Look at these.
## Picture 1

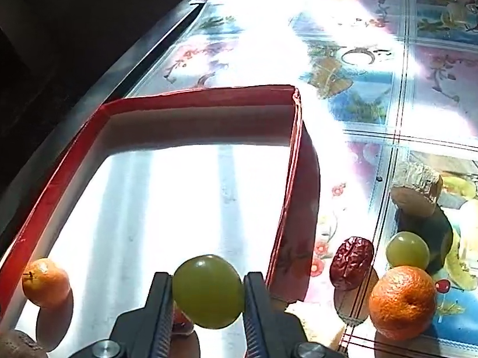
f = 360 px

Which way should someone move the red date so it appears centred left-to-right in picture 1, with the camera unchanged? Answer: Left.
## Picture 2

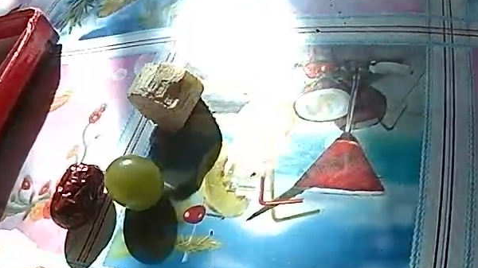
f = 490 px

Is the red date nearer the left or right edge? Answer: Left.
